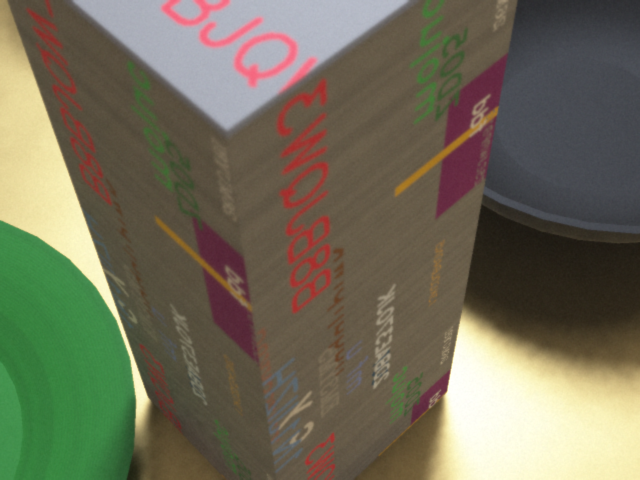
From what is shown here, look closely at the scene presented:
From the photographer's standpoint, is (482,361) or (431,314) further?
(482,361)

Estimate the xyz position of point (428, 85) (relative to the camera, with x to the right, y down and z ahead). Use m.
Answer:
(0.022, -0.032, 0.218)

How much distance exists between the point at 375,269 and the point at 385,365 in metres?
0.06

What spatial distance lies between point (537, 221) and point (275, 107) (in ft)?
0.66

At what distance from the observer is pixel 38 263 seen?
15.58 inches

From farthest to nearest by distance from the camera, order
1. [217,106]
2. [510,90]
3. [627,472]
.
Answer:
[510,90], [627,472], [217,106]

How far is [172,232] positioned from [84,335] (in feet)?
0.52

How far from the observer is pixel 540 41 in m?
0.47

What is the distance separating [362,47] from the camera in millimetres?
190

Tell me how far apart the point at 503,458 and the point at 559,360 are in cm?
4.5

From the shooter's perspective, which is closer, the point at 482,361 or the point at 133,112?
the point at 133,112

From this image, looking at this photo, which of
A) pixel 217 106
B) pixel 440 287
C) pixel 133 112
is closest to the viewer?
pixel 217 106

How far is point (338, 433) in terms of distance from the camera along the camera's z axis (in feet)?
1.04

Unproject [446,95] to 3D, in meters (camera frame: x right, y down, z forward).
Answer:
(0.027, -0.031, 0.227)

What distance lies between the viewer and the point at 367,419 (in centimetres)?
33.0

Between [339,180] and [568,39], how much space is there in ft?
0.93

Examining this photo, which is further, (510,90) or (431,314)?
(510,90)

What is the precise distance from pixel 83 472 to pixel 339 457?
0.284ft

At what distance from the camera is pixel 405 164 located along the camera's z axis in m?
0.23

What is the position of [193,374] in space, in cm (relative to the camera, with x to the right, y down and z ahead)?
(-3.6, 3.8, 30.2)

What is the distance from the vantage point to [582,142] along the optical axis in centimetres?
43.7

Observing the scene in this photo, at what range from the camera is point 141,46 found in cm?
18.8

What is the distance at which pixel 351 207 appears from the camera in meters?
0.23
